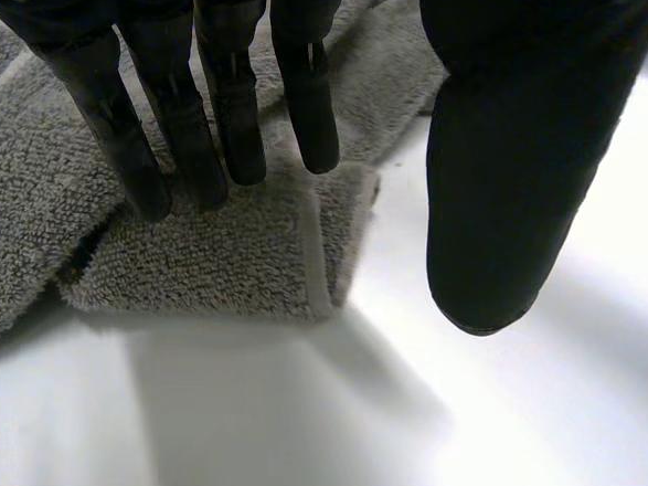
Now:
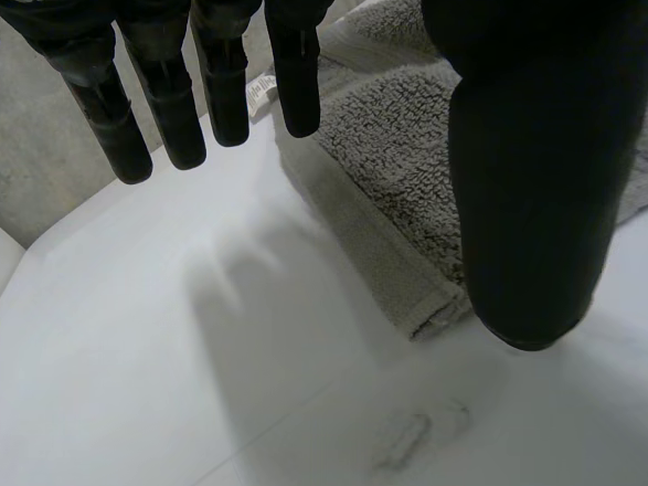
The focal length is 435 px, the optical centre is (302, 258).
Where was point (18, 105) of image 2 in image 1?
out of view
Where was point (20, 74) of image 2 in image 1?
out of view
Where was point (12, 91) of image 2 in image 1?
out of view
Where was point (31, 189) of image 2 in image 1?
out of view
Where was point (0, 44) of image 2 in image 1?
out of view
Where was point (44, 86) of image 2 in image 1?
out of view
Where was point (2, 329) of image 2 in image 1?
out of view
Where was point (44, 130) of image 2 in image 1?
out of view
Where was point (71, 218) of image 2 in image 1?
out of view
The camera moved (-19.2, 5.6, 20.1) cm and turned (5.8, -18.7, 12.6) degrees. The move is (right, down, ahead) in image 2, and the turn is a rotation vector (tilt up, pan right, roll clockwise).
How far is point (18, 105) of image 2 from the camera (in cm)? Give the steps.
In image 1: out of view, so can't triangulate
Depth by eye ≈ 52.5 cm
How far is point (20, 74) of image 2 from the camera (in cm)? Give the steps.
In image 1: out of view, so can't triangulate
Depth by eye ≈ 51.3 cm
